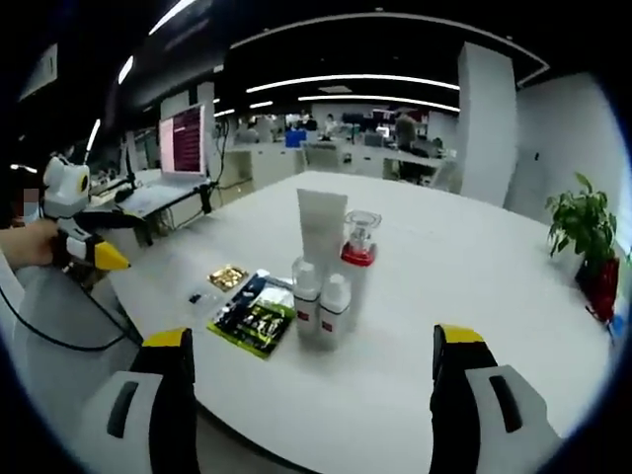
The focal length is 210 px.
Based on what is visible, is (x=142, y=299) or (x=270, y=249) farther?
(x=270, y=249)

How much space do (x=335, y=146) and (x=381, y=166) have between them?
0.632m

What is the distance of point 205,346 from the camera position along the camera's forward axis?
247mm

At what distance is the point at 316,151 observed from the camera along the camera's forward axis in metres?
2.070

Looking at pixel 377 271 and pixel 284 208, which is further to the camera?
pixel 284 208

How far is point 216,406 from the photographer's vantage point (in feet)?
0.554

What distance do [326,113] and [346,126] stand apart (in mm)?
799

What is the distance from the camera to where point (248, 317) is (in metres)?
0.298

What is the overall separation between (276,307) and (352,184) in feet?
2.642

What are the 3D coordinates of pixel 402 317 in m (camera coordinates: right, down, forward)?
(0.144, 0.127, 0.297)

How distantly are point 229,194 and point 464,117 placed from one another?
3803 mm

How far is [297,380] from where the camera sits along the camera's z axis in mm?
214

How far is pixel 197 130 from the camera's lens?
0.495 metres

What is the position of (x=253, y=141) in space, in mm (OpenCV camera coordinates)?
(-1275, -2079, 4050)

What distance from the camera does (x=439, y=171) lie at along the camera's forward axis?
1.487m

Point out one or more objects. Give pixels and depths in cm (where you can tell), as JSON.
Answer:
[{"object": "flat green-and-black sachet", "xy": [252, 318], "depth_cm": 29.7}, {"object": "red collar", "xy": [357, 259], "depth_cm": 22.5}, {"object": "potted green plant", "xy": [585, 235]}, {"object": "tall white tube", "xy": [321, 229], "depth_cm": 24.5}, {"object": "round white bench", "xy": [474, 296], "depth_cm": 31.2}]

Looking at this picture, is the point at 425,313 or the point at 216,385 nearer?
the point at 216,385

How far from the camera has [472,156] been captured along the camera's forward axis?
1924mm
